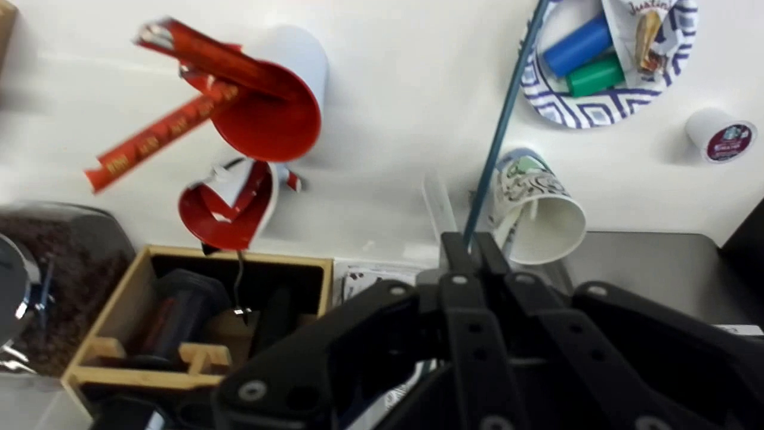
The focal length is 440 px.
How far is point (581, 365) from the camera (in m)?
0.086
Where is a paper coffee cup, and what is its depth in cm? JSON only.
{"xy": [537, 215], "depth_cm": 46.0}
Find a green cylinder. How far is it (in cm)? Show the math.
Location: (598, 75)
Opposite edges: (589, 63), (600, 90)
Apparent size = √((600 - 589)² + (90 - 63)²) = 29 px
Real size ≈ 2.8 cm
Depth = focal length · real size / apparent size = 440 · 2.8 / 29 = 42.5 cm
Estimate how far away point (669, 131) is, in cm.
47.2
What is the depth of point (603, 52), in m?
0.412
